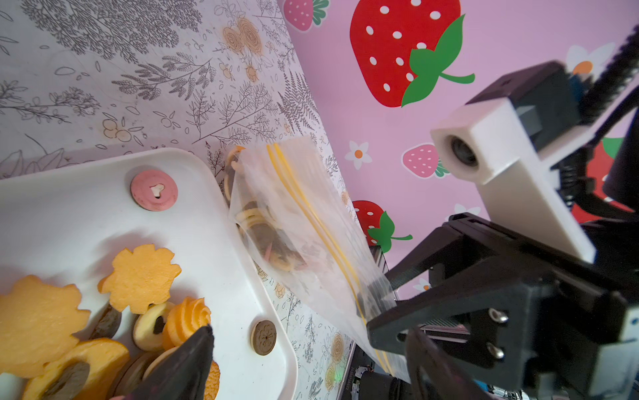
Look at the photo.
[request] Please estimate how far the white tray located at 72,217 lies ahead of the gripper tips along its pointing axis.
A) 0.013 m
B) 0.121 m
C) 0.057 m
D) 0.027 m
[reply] C
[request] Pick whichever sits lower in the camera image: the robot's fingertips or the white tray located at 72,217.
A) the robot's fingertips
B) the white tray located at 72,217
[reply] A
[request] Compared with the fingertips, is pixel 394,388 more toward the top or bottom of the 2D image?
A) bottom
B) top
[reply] A
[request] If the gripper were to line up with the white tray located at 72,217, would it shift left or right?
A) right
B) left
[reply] B
